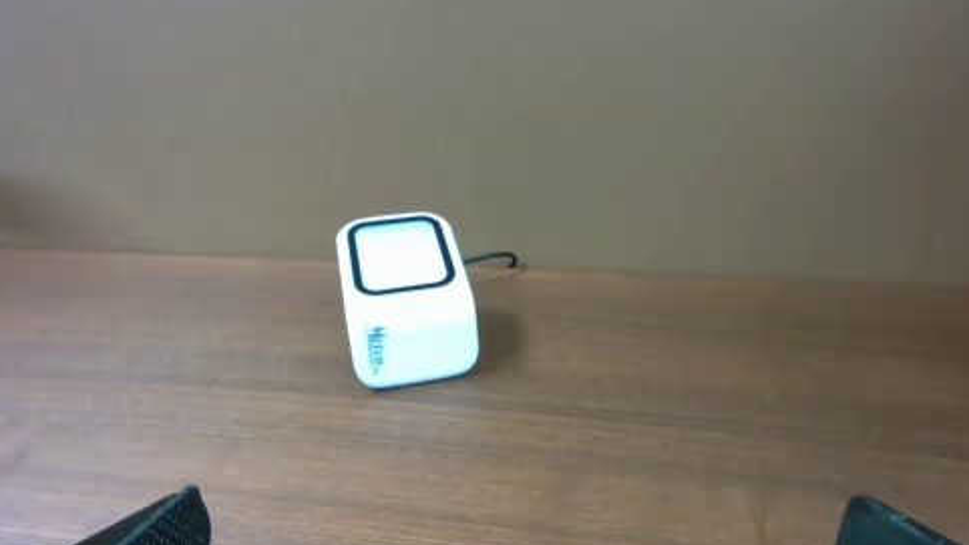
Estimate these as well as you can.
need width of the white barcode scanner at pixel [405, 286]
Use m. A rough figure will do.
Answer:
0.09 metres or so.
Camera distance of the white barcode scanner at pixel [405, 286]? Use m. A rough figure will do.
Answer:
Approximately 0.46 metres.
